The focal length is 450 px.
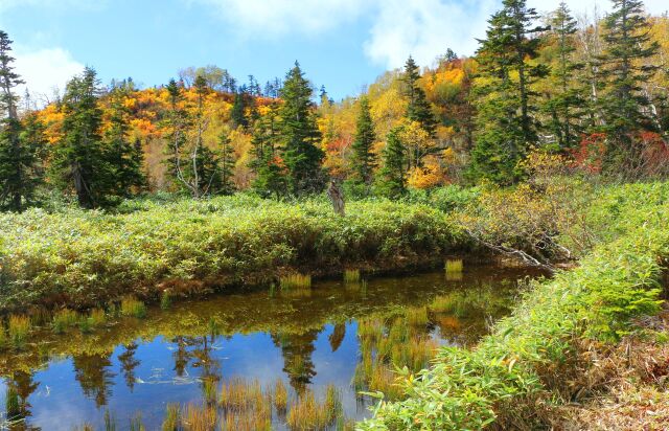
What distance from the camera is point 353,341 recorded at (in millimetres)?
7918

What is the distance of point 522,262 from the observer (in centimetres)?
1478

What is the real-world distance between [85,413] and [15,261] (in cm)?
449

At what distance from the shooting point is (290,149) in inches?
1078

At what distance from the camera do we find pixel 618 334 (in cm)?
396

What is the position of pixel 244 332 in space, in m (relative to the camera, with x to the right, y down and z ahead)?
(-1.70, 2.20, 8.39)

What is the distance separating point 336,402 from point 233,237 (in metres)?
7.07

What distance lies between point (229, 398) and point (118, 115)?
27081 mm

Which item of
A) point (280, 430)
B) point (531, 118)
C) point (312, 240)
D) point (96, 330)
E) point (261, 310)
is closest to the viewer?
point (280, 430)

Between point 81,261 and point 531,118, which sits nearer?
point 81,261

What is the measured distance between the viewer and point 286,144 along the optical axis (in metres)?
27.9

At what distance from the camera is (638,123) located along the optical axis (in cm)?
2088

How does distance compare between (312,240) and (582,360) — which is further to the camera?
(312,240)

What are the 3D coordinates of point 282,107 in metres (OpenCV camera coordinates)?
(-3.34, -6.99, 28.77)

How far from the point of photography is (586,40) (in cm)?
3241

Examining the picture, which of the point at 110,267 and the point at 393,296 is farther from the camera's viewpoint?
the point at 393,296

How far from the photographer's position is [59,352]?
7023 millimetres

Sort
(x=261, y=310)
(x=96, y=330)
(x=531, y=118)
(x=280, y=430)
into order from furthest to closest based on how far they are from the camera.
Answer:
(x=531, y=118)
(x=261, y=310)
(x=96, y=330)
(x=280, y=430)

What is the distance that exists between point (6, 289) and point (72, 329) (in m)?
1.42

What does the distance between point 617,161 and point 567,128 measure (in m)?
4.10

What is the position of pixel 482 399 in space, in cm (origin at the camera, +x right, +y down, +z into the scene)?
(99, 123, 298)

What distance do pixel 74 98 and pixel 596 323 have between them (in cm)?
2741

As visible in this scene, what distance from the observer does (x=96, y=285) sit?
356 inches
